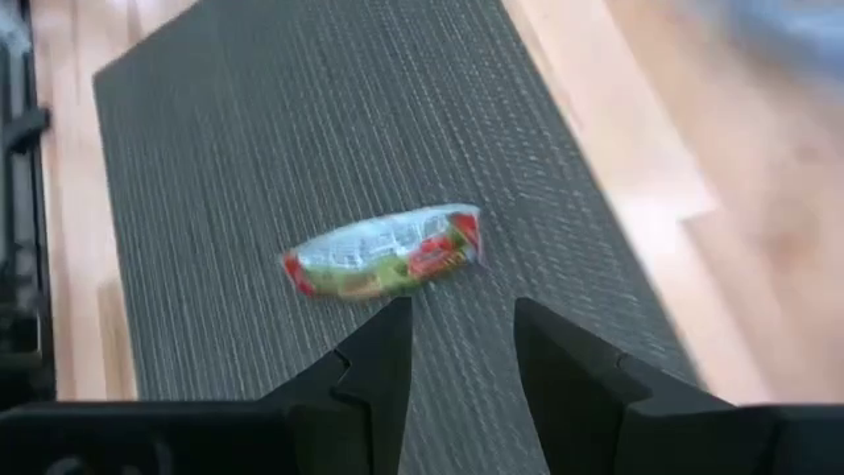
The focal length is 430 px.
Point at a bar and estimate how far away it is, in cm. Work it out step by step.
Location: (383, 253)
Edge pixels: (287, 275), (480, 236)
Size in the image = √((480 − 287)² + (275 − 236)²) = 197 px
True size ≈ 12.3 cm
Distance = focal length × true size ÷ size in the image = 430 × 12.3 ÷ 197 = 26.8 cm
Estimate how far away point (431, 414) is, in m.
0.246
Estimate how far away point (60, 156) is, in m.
0.401
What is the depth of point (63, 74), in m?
0.426
